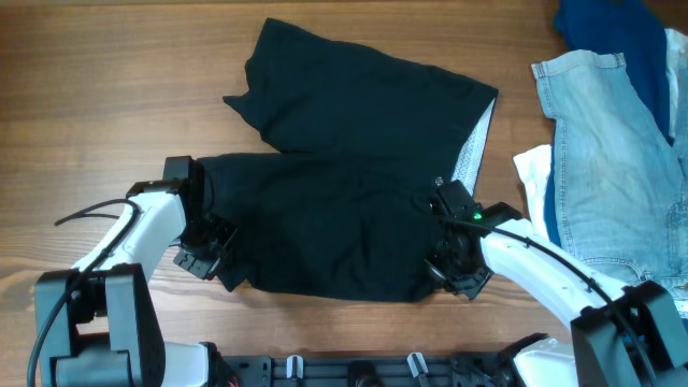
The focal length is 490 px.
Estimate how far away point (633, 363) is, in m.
0.452
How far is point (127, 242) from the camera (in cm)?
50.5
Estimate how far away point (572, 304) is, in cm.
46.5
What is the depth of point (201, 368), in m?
0.658
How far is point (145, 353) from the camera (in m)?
0.443
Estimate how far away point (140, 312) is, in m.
0.440
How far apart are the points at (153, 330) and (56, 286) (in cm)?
9.3
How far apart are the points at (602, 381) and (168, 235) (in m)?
0.479
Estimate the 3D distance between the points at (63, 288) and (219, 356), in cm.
31.8
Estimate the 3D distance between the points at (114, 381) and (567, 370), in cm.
46.2
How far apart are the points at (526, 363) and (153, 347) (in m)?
0.469
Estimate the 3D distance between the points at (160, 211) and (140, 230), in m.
0.054
